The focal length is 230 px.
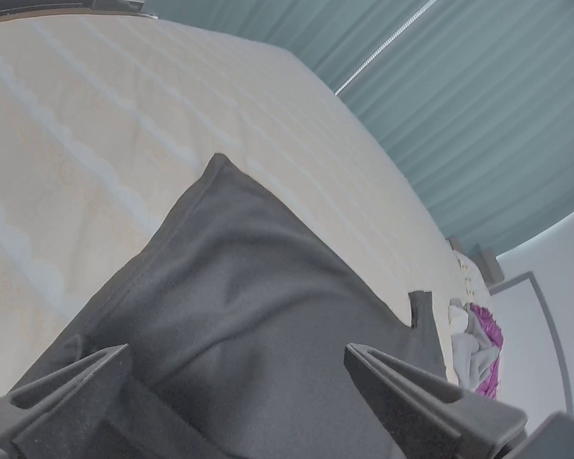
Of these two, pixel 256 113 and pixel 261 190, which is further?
pixel 256 113

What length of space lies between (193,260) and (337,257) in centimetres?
18.4

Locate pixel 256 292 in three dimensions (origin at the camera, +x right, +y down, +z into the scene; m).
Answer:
(-0.023, 0.048, 0.171)

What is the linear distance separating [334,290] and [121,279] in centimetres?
20.3

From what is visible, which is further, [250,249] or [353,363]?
[250,249]

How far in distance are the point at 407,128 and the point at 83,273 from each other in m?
1.63

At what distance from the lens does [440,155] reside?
1.34m

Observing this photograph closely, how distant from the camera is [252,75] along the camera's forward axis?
446 millimetres

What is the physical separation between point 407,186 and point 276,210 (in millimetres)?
1086

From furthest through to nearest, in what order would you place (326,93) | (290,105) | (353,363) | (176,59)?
1. (326,93)
2. (290,105)
3. (176,59)
4. (353,363)

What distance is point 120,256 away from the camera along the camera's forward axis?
0.12 metres

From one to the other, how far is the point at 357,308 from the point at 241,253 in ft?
0.54

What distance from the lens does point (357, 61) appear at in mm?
1192

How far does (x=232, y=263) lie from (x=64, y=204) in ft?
0.41

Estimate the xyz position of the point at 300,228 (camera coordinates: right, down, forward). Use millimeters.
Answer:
(14, -1, 249)

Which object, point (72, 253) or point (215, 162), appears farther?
point (215, 162)

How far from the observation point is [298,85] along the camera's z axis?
2.183ft

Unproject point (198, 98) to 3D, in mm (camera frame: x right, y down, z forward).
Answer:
(-108, -173, 264)

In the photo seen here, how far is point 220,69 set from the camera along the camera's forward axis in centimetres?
35.8

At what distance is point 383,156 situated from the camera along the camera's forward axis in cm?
103.0

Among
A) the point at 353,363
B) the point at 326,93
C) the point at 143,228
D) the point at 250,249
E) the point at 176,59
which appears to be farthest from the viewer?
the point at 326,93

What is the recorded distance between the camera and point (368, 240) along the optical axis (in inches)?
15.24

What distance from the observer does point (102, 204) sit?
123mm
